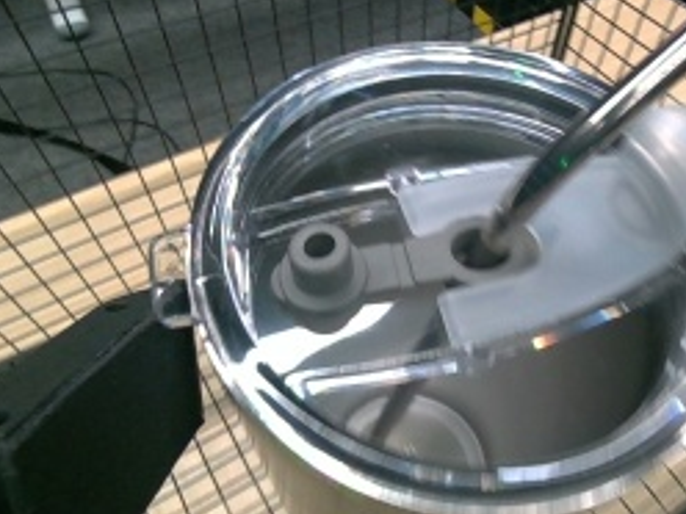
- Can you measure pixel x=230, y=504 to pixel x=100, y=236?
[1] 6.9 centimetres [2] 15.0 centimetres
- [2]
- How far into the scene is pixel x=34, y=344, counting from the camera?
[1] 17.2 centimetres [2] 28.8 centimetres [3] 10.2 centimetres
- [2]
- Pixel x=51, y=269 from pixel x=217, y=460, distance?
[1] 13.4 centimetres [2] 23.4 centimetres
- [1]
